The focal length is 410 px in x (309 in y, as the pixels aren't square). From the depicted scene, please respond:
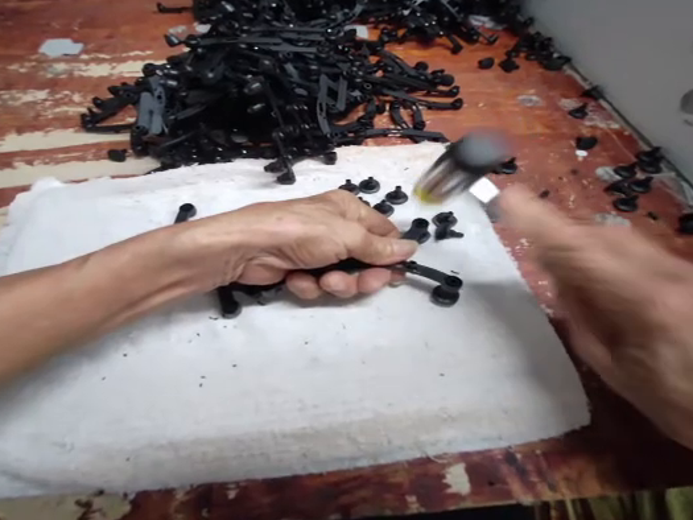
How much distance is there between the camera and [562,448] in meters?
0.24

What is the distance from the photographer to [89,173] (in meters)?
0.33

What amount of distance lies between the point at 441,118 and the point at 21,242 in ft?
1.21

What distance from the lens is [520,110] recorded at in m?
0.38

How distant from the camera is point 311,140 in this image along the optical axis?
314mm

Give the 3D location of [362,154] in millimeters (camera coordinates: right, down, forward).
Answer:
(13, -112, 315)

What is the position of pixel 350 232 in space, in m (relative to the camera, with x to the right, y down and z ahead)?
(0.002, -0.019, 0.204)

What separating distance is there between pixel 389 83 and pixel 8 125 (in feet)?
1.26

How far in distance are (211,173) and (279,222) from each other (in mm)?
152

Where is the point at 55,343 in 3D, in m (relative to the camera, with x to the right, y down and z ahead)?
(-0.123, 0.045, 0.180)

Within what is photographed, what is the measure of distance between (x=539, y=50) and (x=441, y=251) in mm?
372

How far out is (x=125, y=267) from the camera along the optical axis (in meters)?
0.17

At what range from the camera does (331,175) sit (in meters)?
0.31

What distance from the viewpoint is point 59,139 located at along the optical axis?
0.36 metres

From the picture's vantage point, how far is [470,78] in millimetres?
405

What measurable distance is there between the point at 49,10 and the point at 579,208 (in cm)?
74.6

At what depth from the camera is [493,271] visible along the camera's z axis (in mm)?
268

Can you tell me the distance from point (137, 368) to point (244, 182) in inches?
6.74
